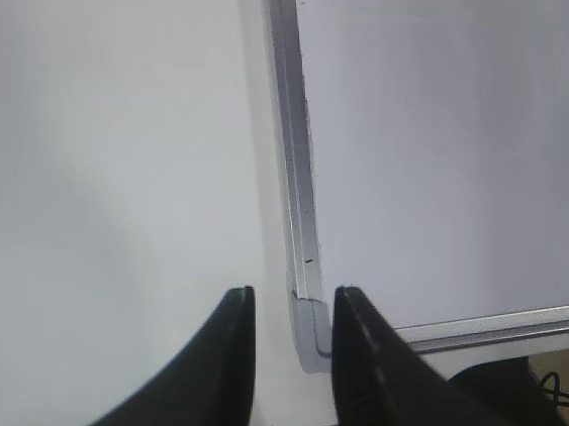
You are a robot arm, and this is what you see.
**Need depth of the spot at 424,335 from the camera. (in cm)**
Around 35.0cm.

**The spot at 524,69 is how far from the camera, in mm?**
Around 335mm.

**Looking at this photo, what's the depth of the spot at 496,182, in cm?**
Around 34.3cm.

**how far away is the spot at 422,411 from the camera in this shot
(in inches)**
Around 2.8in.

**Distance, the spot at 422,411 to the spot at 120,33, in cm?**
Around 29.5cm.

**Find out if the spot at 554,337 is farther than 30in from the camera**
No.

